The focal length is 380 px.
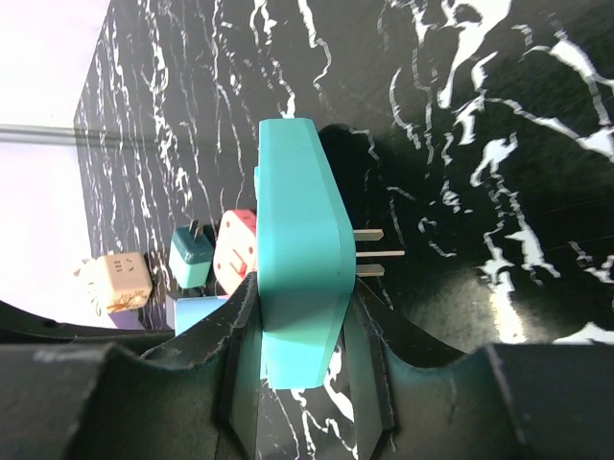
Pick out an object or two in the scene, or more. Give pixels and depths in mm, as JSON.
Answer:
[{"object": "small teal plug", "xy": [190, 257], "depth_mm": 330}, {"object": "socket", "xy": [293, 241], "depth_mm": 115}, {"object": "beige adapter", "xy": [120, 278], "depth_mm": 474}]

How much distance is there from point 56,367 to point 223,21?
1.076 ft

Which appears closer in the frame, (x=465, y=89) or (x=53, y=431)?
(x=53, y=431)

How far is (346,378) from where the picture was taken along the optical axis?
0.741 ft

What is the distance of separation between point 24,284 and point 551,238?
908mm

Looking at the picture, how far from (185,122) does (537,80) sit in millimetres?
320

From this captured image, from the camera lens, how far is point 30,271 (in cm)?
75.7

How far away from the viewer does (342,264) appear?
0.115 m

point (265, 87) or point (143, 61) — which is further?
point (143, 61)

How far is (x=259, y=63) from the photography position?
0.877 ft

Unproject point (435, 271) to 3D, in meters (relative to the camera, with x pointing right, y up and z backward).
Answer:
(0.058, -0.018, -0.175)

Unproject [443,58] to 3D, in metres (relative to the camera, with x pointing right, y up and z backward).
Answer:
(0.058, 0.076, -0.163)

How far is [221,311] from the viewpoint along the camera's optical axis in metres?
0.103

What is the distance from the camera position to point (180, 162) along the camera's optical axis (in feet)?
1.278

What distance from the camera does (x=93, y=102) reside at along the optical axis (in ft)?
2.178

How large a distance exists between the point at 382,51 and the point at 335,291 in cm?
13.2

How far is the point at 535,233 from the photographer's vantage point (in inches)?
5.54

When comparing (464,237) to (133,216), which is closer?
(464,237)
